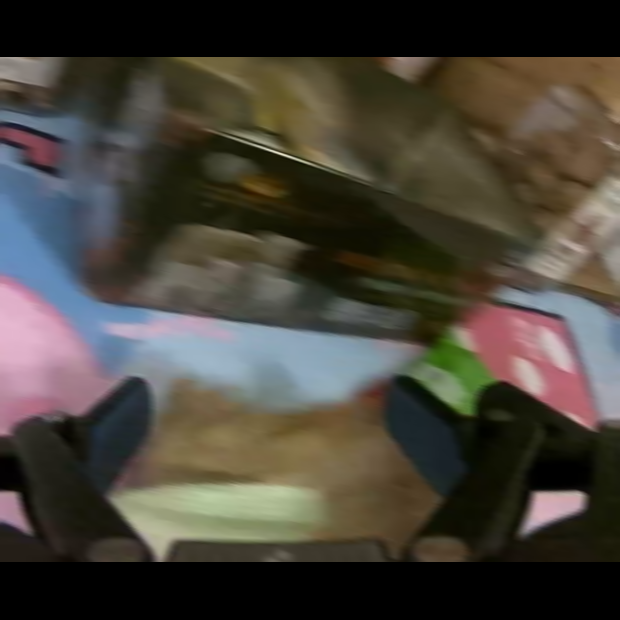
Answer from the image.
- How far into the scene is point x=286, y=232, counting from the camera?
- 18.0 centimetres.
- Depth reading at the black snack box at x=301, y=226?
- 17.9 centimetres.
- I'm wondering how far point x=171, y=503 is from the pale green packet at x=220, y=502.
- 1.6 centimetres.
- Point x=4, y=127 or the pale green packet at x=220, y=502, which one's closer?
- The pale green packet at x=220, y=502.
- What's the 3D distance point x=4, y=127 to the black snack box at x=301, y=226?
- 14.0 centimetres.
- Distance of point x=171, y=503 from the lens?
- 15.9 centimetres.
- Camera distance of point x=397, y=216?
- 19.0 centimetres.
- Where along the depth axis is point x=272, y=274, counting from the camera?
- 19.5 centimetres.
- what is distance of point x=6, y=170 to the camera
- 18.9 centimetres.
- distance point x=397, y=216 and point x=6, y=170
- 15.4 centimetres.
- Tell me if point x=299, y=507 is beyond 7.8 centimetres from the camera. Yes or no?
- Yes.
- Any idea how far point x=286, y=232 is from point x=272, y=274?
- 2.1 centimetres.
